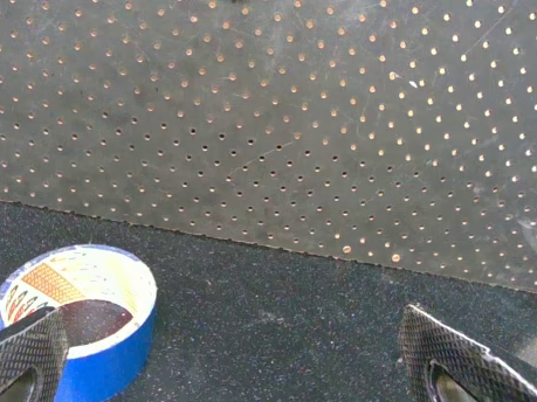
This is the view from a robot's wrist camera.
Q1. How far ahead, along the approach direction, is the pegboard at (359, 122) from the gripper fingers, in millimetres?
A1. 247

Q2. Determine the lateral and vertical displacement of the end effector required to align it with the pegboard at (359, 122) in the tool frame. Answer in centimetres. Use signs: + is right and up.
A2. [10.2, -2.6]

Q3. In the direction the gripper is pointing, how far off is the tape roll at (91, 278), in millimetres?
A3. 125

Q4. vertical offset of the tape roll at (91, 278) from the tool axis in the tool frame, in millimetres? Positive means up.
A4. -98

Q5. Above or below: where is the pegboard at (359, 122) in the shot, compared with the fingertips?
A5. above

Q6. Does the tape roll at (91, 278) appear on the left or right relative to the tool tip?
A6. left

